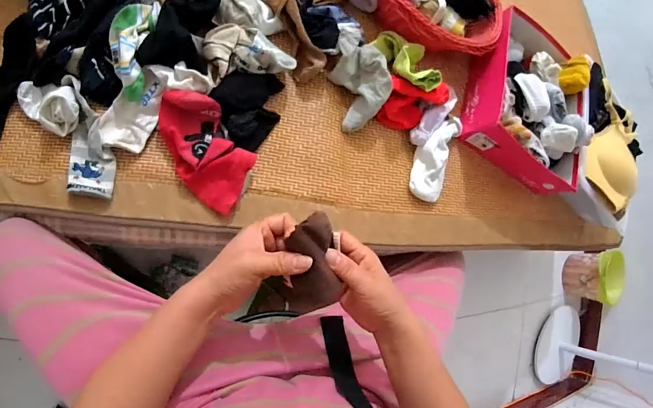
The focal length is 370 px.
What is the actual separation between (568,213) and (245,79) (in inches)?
29.17

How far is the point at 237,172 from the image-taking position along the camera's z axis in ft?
1.423

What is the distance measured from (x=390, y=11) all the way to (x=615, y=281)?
1467 mm

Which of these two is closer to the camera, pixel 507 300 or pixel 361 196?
pixel 361 196

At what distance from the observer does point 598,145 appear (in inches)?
23.38

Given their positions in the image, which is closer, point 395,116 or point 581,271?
point 395,116

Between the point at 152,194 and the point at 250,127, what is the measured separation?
0.497 ft

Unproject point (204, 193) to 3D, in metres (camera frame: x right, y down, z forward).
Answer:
(-0.149, -0.014, 0.433)

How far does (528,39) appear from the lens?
0.633 m

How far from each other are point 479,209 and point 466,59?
0.296m

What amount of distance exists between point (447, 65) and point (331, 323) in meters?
0.528

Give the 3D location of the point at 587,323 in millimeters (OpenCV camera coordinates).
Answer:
(1246, 545, 1344)

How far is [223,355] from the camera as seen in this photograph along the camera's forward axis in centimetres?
40.7

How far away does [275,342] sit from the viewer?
0.440 m

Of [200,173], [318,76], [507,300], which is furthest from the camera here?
[507,300]

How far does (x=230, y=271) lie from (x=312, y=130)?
0.828ft

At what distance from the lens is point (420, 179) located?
557 mm

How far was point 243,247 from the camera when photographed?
1.165ft

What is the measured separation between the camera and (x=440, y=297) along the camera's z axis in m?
0.583

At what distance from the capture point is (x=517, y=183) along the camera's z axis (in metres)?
0.658

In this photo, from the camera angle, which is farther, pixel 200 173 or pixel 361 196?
pixel 361 196

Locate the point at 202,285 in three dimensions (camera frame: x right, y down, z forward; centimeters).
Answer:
(-12.2, 7.9, 33.9)

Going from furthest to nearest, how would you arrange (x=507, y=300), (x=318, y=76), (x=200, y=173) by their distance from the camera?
(x=507, y=300) → (x=318, y=76) → (x=200, y=173)
